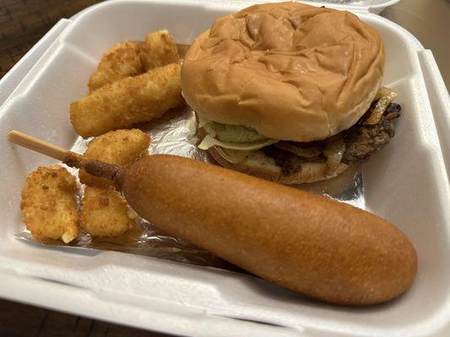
need width of the corn dog seen at x=271, y=228
Options: 0.02 metres | 0.04 metres
Answer: 0.04 metres
Longest visible extent of the corn dog seen at x=271, y=228?
Options: 0.16 metres | 0.30 metres | 0.08 metres
Answer: 0.16 metres
Measure the wooden corn dog stick seen at x=38, y=145 to the beef patty seen at x=351, y=138, straight line.
Options: 0.27 metres | 0.16 metres
Answer: 0.16 metres
